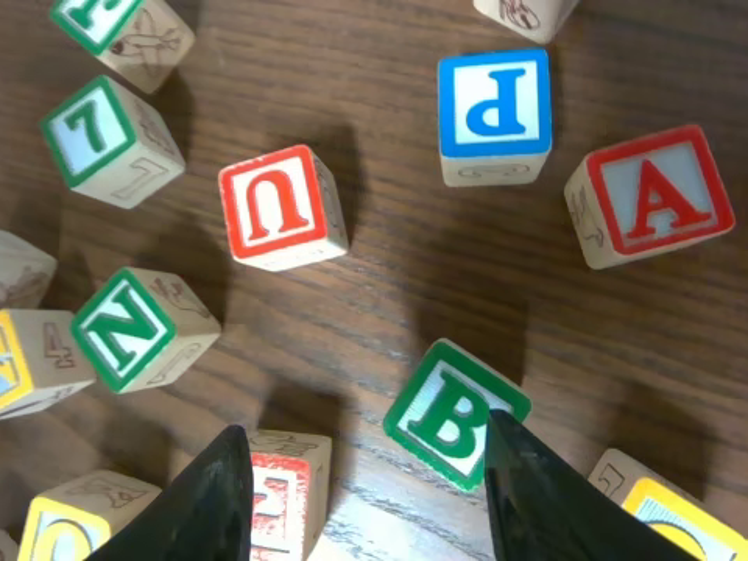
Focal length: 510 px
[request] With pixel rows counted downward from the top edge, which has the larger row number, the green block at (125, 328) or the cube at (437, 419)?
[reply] the cube
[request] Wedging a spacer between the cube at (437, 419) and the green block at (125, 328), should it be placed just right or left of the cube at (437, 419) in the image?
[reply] left
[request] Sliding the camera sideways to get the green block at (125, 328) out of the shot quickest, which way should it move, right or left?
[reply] right
